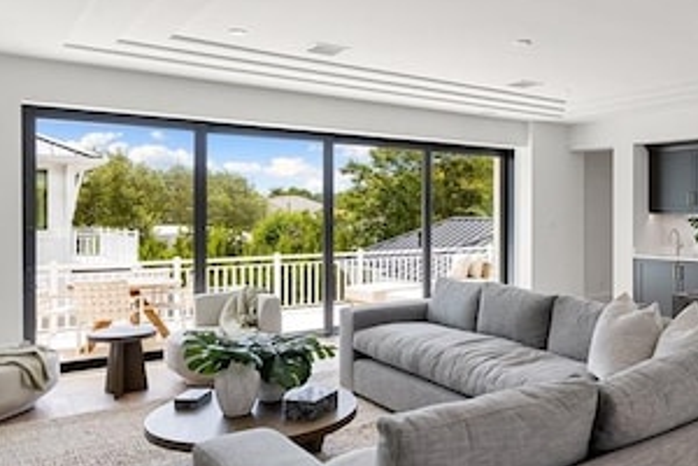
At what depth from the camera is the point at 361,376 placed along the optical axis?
15.1ft

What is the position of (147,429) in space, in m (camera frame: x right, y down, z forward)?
(-0.82, 0.84, 3.16)

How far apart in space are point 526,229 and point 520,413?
6.58 metres

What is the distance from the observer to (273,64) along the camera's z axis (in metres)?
5.46

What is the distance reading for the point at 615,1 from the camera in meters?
3.48

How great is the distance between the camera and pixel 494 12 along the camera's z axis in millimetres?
3832

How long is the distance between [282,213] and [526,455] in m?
5.29

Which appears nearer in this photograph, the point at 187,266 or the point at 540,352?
the point at 540,352

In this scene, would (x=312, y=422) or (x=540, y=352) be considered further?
(x=540, y=352)

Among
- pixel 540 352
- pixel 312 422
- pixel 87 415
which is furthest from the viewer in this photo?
pixel 87 415

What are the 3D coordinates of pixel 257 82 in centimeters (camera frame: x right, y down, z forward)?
(-74, -132, 613)

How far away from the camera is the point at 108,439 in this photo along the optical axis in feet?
13.6

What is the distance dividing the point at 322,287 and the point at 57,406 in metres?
2.64

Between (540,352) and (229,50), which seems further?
(229,50)

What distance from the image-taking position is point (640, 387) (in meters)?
1.86

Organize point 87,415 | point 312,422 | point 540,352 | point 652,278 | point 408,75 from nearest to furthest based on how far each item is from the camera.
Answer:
point 312,422, point 540,352, point 87,415, point 408,75, point 652,278

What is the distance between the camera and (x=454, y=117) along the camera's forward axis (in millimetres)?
7435

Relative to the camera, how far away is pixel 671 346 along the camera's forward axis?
8.59 ft

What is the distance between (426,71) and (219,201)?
7.39 ft

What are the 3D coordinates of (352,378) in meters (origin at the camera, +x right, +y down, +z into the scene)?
(0.06, 1.01, 4.76)

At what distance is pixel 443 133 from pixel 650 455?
19.3 feet

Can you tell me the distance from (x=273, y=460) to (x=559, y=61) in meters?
4.08

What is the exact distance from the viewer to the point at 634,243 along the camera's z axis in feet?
24.2
